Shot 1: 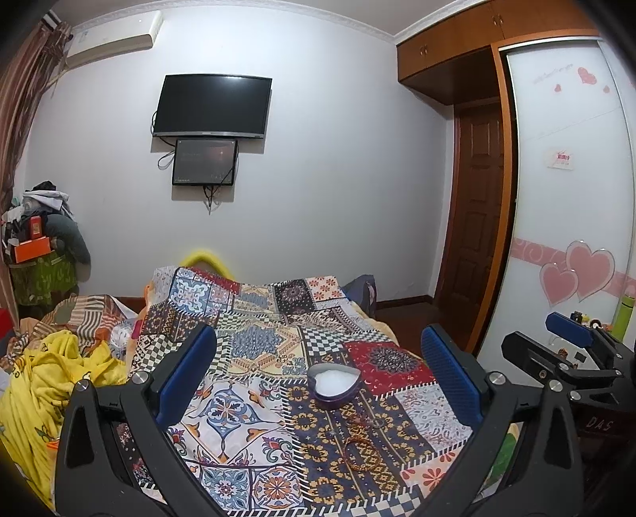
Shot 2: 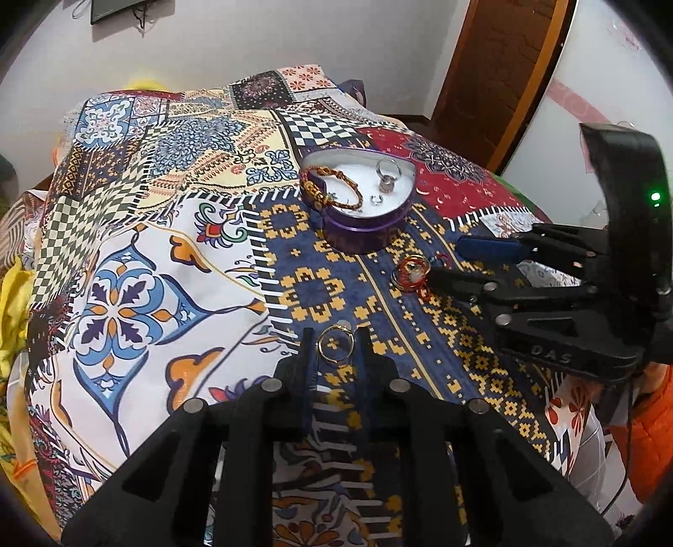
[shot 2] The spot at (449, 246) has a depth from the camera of 0.6 ft.
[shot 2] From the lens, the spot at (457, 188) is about 0.8 ft away.
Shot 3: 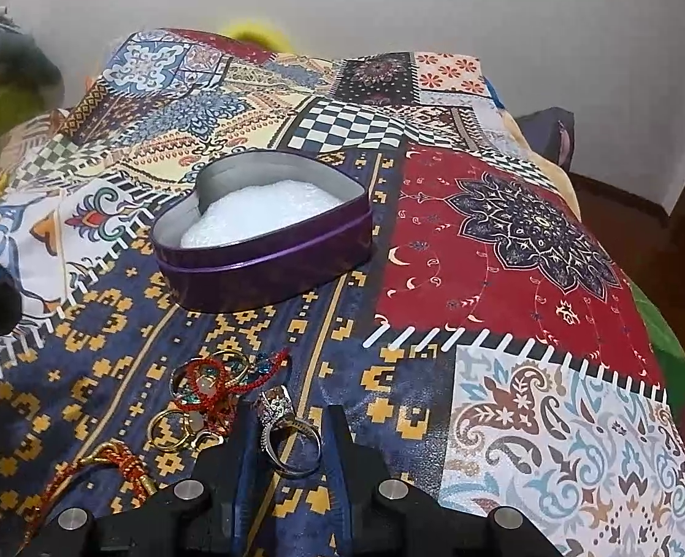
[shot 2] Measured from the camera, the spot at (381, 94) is 5.0 ft away.
